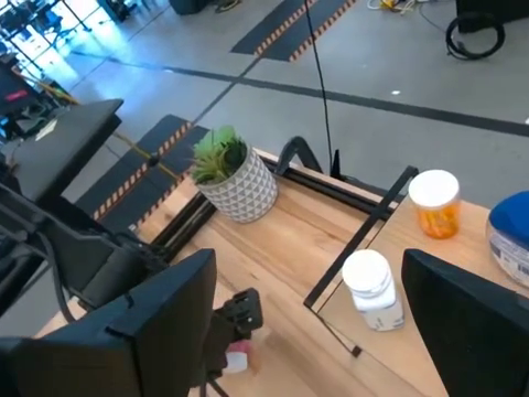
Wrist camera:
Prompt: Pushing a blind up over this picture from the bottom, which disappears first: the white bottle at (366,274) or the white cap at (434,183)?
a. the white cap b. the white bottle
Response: b. the white bottle

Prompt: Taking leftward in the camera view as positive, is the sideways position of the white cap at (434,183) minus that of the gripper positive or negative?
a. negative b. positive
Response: a. negative

